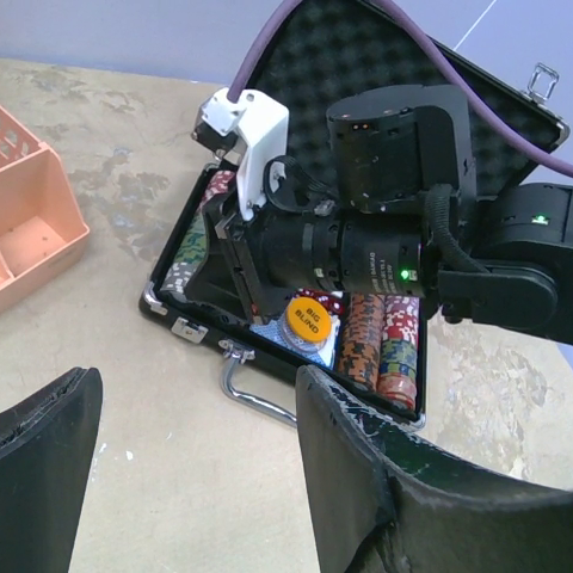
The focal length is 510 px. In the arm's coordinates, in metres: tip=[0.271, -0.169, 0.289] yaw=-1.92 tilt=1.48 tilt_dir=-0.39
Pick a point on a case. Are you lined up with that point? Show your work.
Case: pixel (340, 53)
Spot straight below the gripper: (62, 548)
Gap right in the picture ≈ 0.158 m
Gap up in the picture ≈ 0.405 m
Picture right, in the arm's axes = (cos(yaw), sin(yaw)) = (cos(-1.92), sin(-1.92)) = (-0.342, -0.940)
Picture up, in the arm's axes = (-sin(yaw), cos(yaw)) = (0.940, -0.342)
Move = gap right × picture right + gap up × picture up = 0.158 × (-0.342, -0.940) + 0.405 × (0.940, -0.342) = (0.327, -0.287) m
New position = tip + move = (0.271, -0.169) + (0.327, -0.287) = (0.598, -0.456) m
Length of the move = √(0.327² + (-0.287)²) = 0.435 m
Lined up (within 0.02 m)? 0.435 ≥ 0.02, so no
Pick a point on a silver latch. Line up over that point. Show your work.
Silver latch: pixel (192, 333)
Spot straight below the gripper: (62, 548)
Gap right in the picture ≈ 0.078 m
Gap up in the picture ≈ 0.172 m
Picture right, in the arm's axes = (cos(yaw), sin(yaw)) = (cos(-1.92), sin(-1.92)) = (-0.342, -0.940)
Picture up, in the arm's axes = (-sin(yaw), cos(yaw)) = (0.940, -0.342)
Move = gap right × picture right + gap up × picture up = 0.078 × (-0.342, -0.940) + 0.172 × (0.940, -0.342) = (0.135, -0.132) m
New position = tip + move = (0.271, -0.169) + (0.135, -0.132) = (0.406, -0.301) m
Length of the move = √(0.135² + (-0.132)²) = 0.189 m
Lined up already (within 0.02 m)? 0.189 ≥ 0.02, so no
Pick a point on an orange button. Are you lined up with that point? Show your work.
Orange button: pixel (309, 321)
Spot straight below the gripper: (62, 548)
Gap right in the picture ≈ 0.193 m
Gap up in the picture ≈ 0.206 m
Picture right, in the arm's axes = (cos(yaw), sin(yaw)) = (cos(-1.92), sin(-1.92)) = (-0.342, -0.940)
Picture up, in the arm's axes = (-sin(yaw), cos(yaw)) = (0.940, -0.342)
Move = gap right × picture right + gap up × picture up = 0.193 × (-0.342, -0.940) + 0.206 × (0.940, -0.342) = (0.128, -0.252) m
New position = tip + move = (0.271, -0.169) + (0.128, -0.252) = (0.399, -0.421) m
Length of the move = √(0.128² + (-0.252)²) = 0.283 m
Lined up (within 0.02 m)? 0.283 ≥ 0.02, so no
